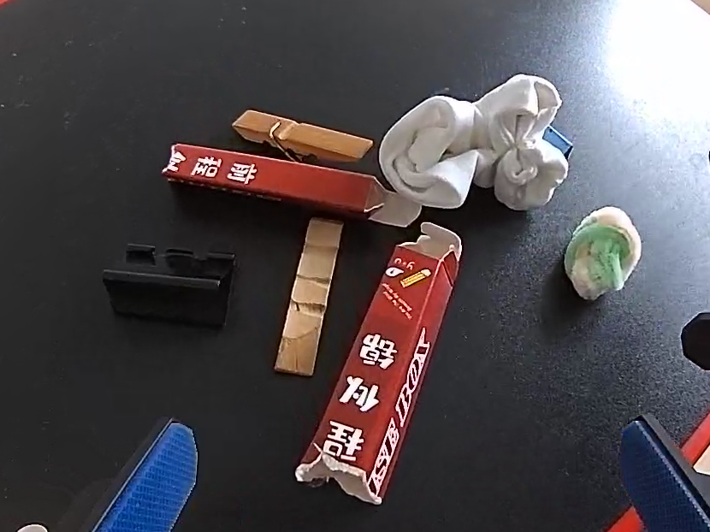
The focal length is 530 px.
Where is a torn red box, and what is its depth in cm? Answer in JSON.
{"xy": [381, 370], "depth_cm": 14.7}
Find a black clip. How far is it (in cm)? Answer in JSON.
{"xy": [171, 285], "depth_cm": 14.9}
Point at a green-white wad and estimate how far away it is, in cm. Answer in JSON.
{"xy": [603, 251], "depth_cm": 18.1}
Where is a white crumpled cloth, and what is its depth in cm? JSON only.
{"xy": [470, 152], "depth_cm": 18.0}
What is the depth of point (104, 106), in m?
0.20
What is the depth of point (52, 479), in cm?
12.5
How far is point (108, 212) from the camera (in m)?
0.18
